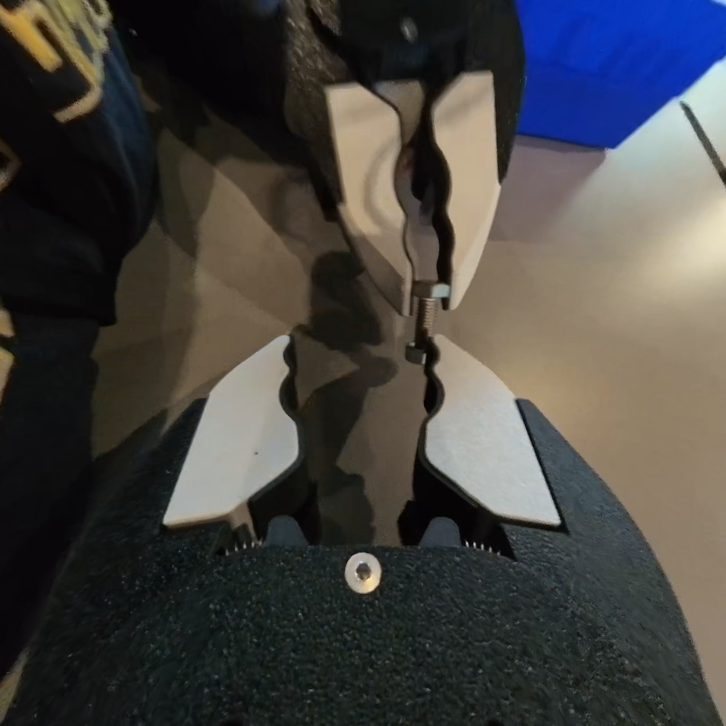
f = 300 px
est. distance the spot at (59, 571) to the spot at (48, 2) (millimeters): 180
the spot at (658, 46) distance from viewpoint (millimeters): 219
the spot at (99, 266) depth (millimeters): 111
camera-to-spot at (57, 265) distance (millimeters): 94
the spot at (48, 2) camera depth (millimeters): 85
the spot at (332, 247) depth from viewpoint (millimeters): 191
